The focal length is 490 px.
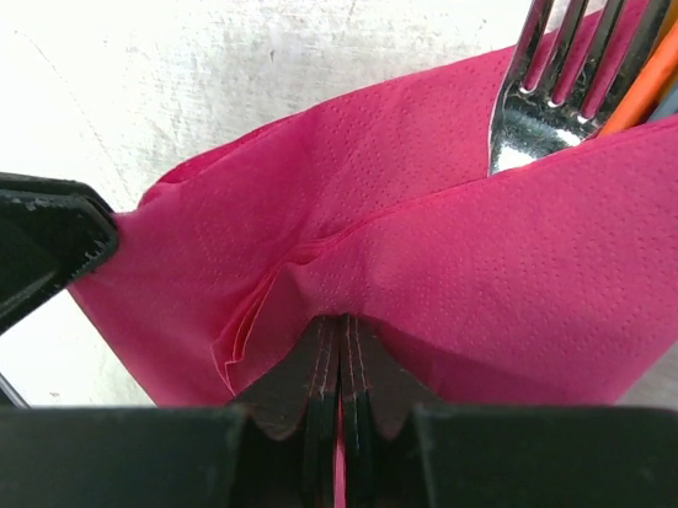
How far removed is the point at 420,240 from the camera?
122 mm

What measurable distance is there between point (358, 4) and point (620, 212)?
0.09 meters

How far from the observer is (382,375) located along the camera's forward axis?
0.09 metres

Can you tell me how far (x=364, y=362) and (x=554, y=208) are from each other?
0.168ft

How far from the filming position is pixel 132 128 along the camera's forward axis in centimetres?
21.8

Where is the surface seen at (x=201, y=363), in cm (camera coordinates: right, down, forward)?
(-3.7, 3.0, 13.0)

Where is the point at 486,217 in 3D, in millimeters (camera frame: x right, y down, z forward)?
(34, -8, 111)

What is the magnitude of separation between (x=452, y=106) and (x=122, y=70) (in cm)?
16.4

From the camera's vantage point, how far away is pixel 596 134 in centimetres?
10.0

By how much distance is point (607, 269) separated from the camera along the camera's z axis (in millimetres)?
97

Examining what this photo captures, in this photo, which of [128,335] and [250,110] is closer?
[128,335]

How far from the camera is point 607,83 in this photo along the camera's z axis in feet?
0.32

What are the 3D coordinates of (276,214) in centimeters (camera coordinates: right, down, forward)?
(-1.6, -1.0, 12.6)

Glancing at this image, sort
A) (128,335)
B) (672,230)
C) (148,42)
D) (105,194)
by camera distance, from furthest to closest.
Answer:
(105,194) > (148,42) > (128,335) > (672,230)

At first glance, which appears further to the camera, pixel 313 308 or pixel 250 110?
pixel 250 110

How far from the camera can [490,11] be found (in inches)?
4.47

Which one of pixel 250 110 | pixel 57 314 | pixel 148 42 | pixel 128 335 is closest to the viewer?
pixel 128 335

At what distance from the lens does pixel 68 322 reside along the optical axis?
0.978ft

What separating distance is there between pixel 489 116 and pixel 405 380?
0.07 meters

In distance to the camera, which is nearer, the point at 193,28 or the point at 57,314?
the point at 193,28

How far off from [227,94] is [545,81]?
11.2cm

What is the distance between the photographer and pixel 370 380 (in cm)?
9.1
